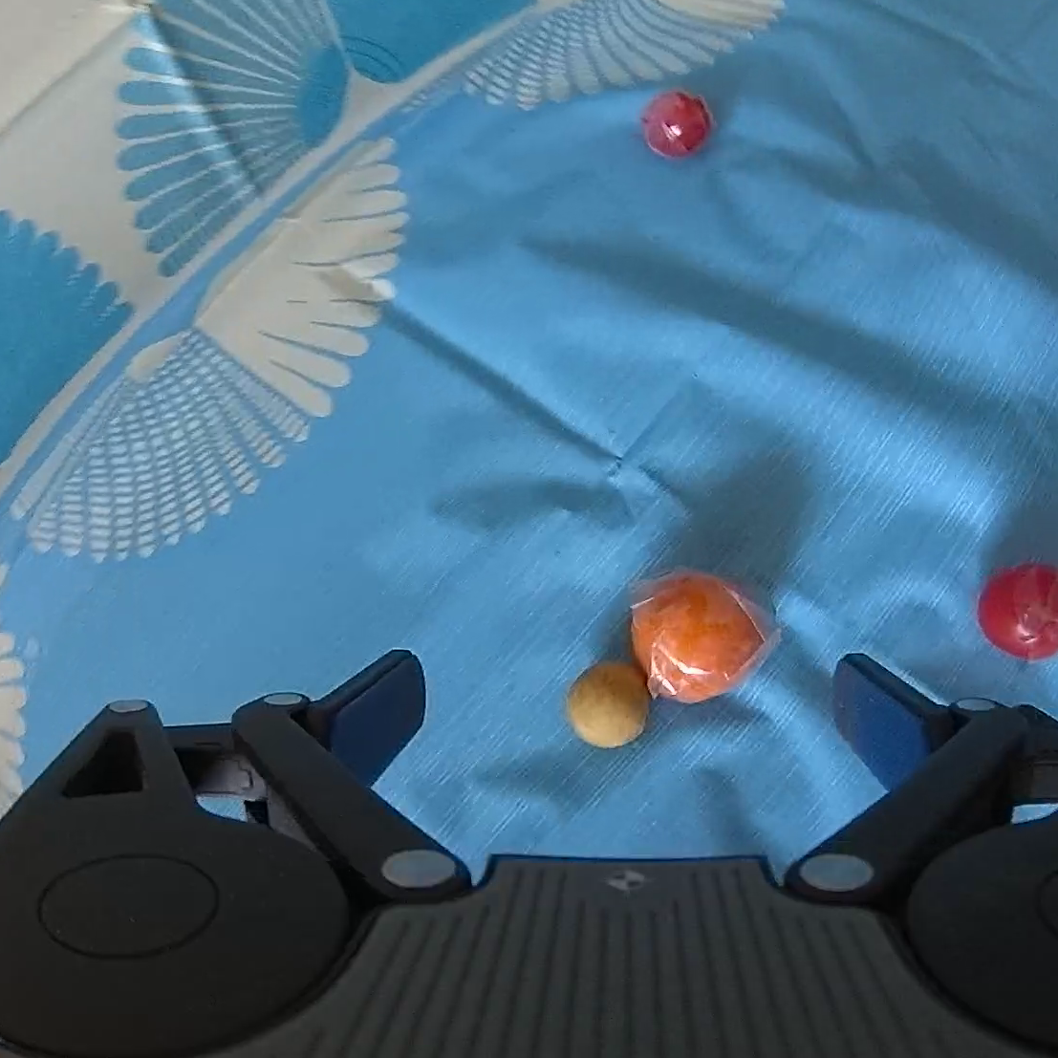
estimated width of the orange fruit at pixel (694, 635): 1.4 inches.
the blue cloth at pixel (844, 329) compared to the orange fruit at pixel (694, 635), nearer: The orange fruit.
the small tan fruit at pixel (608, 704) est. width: 0.9 inches.
